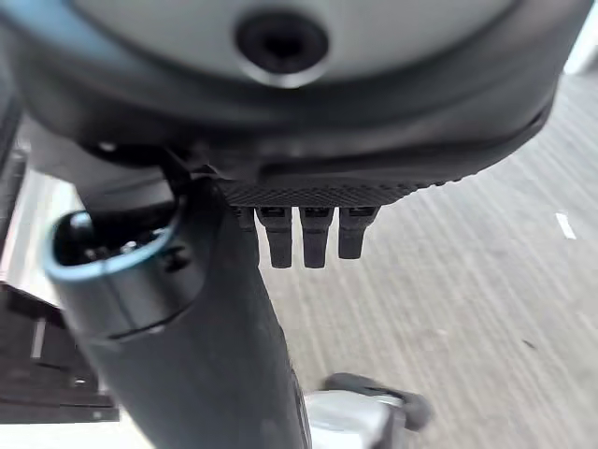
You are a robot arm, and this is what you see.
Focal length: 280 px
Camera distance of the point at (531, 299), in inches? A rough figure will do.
22 inches.
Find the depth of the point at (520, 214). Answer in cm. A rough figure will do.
67 centimeters.
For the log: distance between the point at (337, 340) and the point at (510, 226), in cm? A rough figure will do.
48 centimeters.
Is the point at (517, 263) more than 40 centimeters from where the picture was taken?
Yes.
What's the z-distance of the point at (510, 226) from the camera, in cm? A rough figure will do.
65 centimeters.
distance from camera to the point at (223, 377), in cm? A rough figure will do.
7 centimeters.
